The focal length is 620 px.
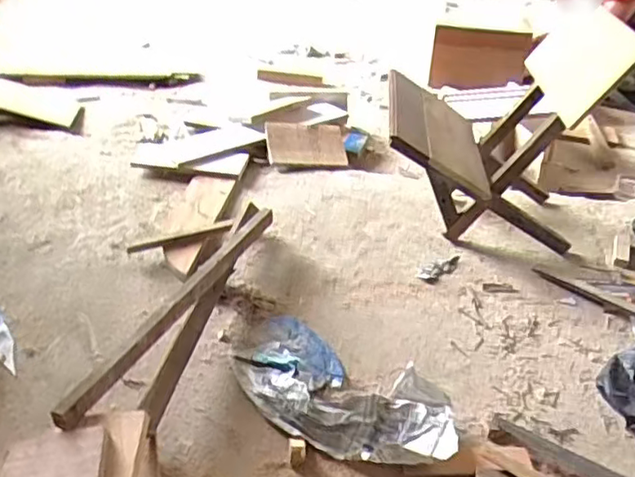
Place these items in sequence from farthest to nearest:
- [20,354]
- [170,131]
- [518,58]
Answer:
[518,58], [170,131], [20,354]

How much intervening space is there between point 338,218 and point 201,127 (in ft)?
1.777

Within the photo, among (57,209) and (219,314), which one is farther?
(57,209)

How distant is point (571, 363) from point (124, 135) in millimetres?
1238

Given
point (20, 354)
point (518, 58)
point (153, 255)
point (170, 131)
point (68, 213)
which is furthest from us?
point (518, 58)

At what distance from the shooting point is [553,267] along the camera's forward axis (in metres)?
1.260

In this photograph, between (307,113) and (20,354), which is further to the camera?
(307,113)

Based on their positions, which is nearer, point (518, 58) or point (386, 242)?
point (386, 242)

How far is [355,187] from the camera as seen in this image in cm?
146.0

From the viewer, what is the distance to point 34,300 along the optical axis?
3.592 ft

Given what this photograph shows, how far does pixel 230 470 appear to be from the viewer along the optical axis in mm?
828

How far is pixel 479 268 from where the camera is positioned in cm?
123.2

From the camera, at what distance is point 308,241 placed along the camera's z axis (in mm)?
1267

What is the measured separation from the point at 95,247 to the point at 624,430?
0.982 metres

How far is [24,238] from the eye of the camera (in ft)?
4.086

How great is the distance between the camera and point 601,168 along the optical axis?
5.853 feet

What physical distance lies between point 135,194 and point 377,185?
0.566 metres

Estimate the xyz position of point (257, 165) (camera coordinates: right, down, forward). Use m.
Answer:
(-0.149, -0.181, 1.545)

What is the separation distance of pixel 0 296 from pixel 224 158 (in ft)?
1.858

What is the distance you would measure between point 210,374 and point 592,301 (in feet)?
2.351

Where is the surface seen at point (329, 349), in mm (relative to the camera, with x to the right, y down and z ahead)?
(19, 180, 1014)

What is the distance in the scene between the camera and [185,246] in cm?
120.3

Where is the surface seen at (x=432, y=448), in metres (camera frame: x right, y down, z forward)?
(0.154, 0.281, 0.832)
